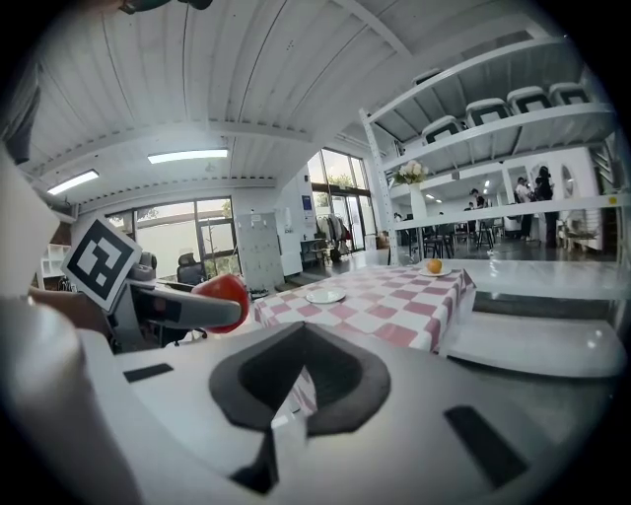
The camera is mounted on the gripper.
distance the surface at (299, 271) and the surface at (294, 278)
Measure in m. No need to be exact. Number only.
=> 0.3
distance the surface at (426, 236) and the surface at (301, 282)
Measure in m. No need to be exact. Number only.
=> 3.1
distance the surface at (380, 140) and the surface at (272, 270)
Measure in m. No need to be exact. Number only.
=> 6.6
The surface at (380, 140) or the surface at (301, 282): which one is farther away from the camera?
=> surface at (380, 140)
